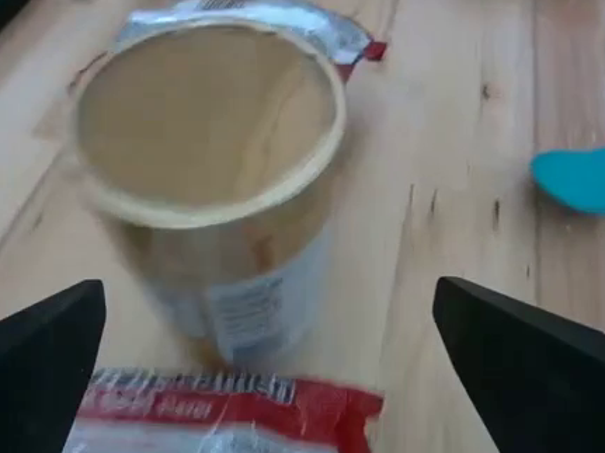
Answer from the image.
Left/right offset of the white label located at <263, 307> with respect to the end effector in millimeters?
Answer: left: 3 millimeters
In the left-right direction, how far is the blue spoon located at <580, 176> from the fingers?
[1] left: 141 millimeters [2] right: 141 millimeters
Answer: 2
Quick check: fingertips to the blue spoon located at <580, 176>, along the approach axis, how far?
[1] 46 millimeters [2] 67 millimeters [3] 96 millimeters
Answer: 3
